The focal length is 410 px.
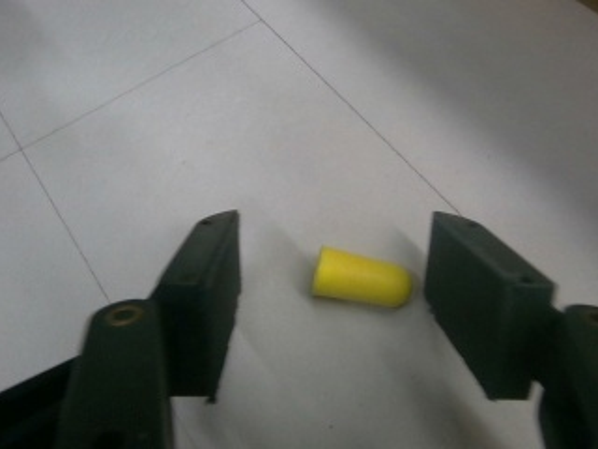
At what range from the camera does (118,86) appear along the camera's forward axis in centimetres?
13.6

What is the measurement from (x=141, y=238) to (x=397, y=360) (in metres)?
0.077

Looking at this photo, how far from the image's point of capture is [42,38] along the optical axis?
145 millimetres

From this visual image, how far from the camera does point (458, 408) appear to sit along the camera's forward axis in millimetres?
99

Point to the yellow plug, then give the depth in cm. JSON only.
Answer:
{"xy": [361, 277], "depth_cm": 10.0}

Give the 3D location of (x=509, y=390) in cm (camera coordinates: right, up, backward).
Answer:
(3.6, -2.8, -6.9)

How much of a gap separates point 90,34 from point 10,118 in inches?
1.64

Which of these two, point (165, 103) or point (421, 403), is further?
point (165, 103)

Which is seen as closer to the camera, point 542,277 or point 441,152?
point 542,277

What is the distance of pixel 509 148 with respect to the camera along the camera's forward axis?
0.127 meters

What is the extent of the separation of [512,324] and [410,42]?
0.372 feet

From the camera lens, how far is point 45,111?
0.435 ft

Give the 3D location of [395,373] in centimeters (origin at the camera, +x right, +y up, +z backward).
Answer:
(2.4, -3.7, -10.2)

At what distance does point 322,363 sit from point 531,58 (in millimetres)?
126

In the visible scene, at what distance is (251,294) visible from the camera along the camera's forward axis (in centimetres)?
11.0

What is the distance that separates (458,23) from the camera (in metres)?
0.148

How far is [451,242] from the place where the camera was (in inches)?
3.20
